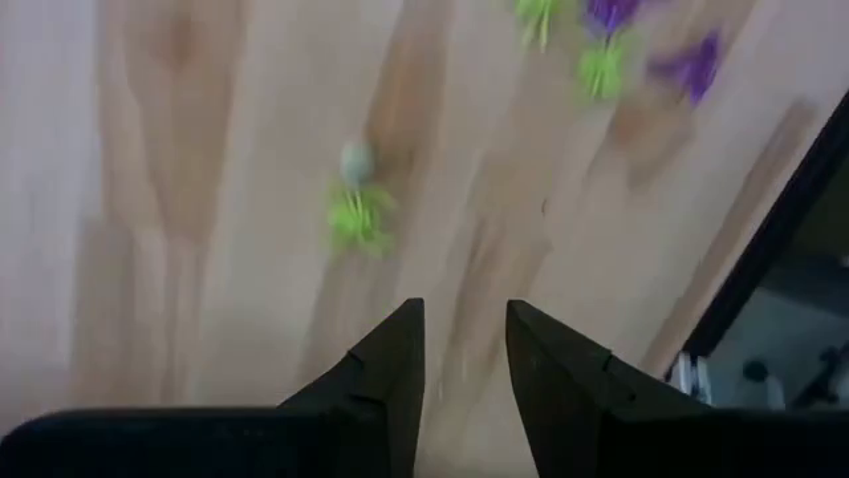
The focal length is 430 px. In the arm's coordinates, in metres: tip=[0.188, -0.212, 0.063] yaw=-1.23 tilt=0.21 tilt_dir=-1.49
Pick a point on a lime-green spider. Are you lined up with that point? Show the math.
Lime-green spider: at (354, 213)
Where the gripper would land: (419, 224)
Gap right in the image ≈ -0.025 m
Gap up in the image ≈ 0.007 m
Image right, in the arm's axes = (cos(yaw), sin(yaw)) = (cos(-1.23), sin(-1.23)) = (0.334, -0.942)
Image up, in the arm's axes = (-sin(yaw), cos(yaw)) = (0.942, 0.334)
Move = gap right * image right + gap up * image up = -0.025 * (0.334, -0.942) + 0.007 * (0.942, 0.334) = (-0.002, 0.026) m
Target = tip + move = (0.188, -0.212) + (-0.002, 0.026) = (0.186, -0.186) m
Distance to move = sqrt((-0.002)^2 + 0.026^2) = 0.026 m
Lined up (within 0.02 m)? 0.026 >= 0.02, so no
